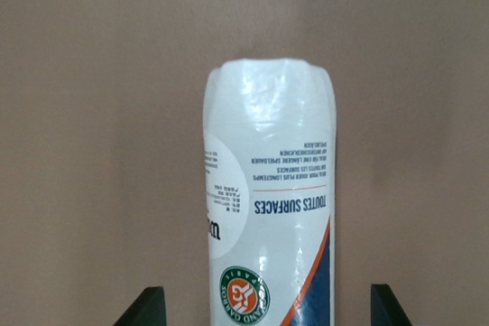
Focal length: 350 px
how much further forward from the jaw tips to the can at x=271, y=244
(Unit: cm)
0.7

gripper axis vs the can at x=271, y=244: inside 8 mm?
no

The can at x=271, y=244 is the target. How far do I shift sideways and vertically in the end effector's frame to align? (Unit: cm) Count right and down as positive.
(0.1, -2.0)

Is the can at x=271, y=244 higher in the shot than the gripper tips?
yes

